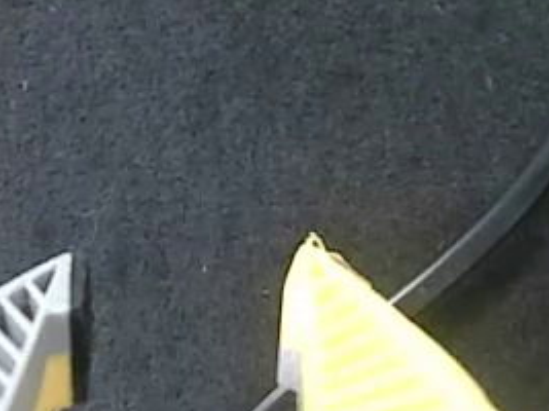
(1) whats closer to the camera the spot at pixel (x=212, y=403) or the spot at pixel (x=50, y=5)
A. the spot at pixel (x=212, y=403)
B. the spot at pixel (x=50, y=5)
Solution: A
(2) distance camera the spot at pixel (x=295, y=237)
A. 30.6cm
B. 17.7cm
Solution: B
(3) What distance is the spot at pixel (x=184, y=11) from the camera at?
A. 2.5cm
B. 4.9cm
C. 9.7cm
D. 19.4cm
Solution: D
